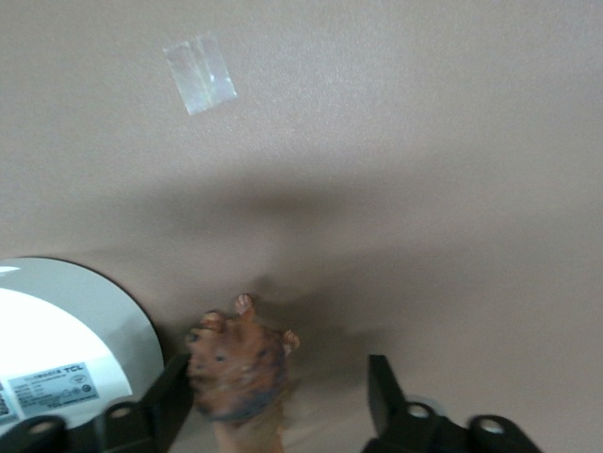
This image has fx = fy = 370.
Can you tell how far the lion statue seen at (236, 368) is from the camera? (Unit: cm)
The lion statue seen at (236, 368) lies at roughly 12.0 centimetres from the camera.
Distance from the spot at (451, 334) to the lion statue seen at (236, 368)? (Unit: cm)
The distance separating the lion statue seen at (236, 368) and the spot at (451, 334) is roughly 13.0 centimetres.
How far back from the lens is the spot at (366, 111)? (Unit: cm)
From the viewpoint of this photo, the spot at (366, 111) is 17.0 centimetres away.
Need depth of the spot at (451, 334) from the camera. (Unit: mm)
Relative to the camera, the spot at (451, 334) sits at a depth of 199 millimetres.
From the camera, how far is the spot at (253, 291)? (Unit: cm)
The spot at (253, 291) appears at a camera distance of 18.5 centimetres.
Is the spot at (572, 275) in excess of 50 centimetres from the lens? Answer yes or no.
No
